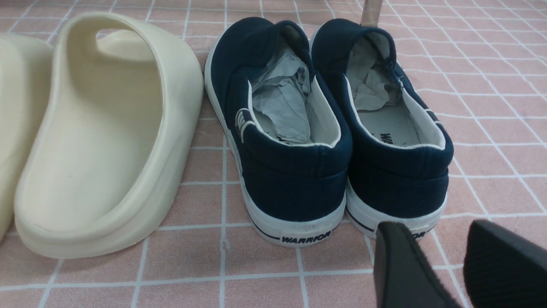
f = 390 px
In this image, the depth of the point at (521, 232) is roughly 299 mm.
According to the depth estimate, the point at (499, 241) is 103 mm from the camera.
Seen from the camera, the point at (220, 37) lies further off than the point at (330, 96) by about 93 mm.
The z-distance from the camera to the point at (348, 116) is 269 mm.
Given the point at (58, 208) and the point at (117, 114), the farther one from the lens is the point at (117, 114).
